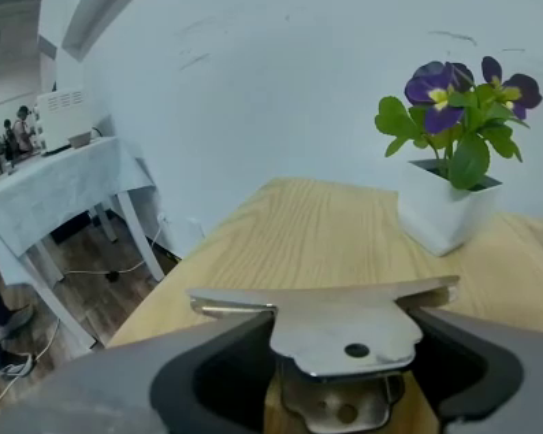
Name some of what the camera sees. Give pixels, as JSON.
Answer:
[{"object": "flat silver metal plate", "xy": [345, 334]}]

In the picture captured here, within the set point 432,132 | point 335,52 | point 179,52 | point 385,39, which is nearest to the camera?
point 432,132

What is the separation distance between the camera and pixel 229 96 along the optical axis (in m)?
0.479

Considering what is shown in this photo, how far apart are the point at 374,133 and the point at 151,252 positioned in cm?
117.6

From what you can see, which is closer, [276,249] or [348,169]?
[276,249]

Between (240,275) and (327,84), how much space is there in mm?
359

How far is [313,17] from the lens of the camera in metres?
0.281

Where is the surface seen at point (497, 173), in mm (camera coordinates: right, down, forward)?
(376, -73, 209)

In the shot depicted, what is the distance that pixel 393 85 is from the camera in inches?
10.34

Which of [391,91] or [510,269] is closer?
[510,269]

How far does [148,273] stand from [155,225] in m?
0.267

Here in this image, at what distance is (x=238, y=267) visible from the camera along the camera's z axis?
15.9 cm

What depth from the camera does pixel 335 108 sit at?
34.4cm

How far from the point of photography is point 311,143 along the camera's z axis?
0.409 m

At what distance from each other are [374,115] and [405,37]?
14.6 cm

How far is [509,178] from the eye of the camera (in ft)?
0.646

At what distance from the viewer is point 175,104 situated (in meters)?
0.617

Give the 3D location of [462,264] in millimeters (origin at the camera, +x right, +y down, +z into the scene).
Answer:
(153, 44, 120)
